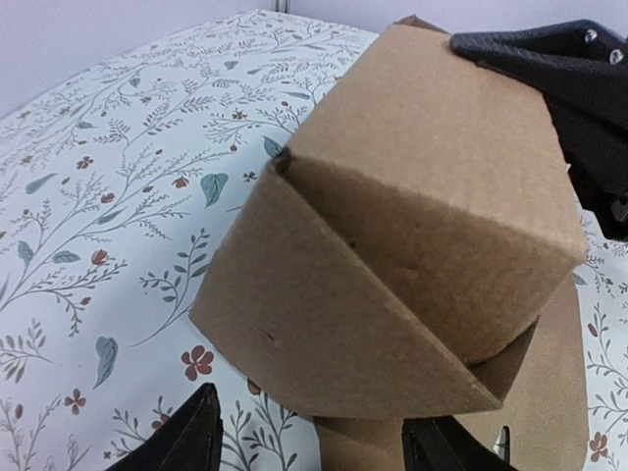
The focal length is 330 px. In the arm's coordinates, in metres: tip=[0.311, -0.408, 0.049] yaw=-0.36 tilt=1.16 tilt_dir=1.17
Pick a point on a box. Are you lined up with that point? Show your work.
Box: pixel (393, 255)
Spot straight below the gripper: (306, 416)
Gap right in the picture ≈ 0.008 m
Gap up in the picture ≈ 0.012 m
Picture right, in the arm's axes = (cos(yaw), sin(yaw)) = (cos(-0.36), sin(-0.36)) = (0.936, -0.352)
Picture up, in the arm's axes = (-sin(yaw), cos(yaw)) = (0.352, 0.936)
Move = gap right * picture right + gap up * picture up = 0.008 * (0.936, -0.352) + 0.012 * (0.352, 0.936) = (0.012, 0.008) m
Goal = tip + move = (0.311, -0.408) + (0.012, 0.008) = (0.323, -0.400) m
Distance to move = sqrt(0.012^2 + 0.008^2) = 0.014 m
Lined up (within 0.02 m)? 0.014 < 0.02, so yes
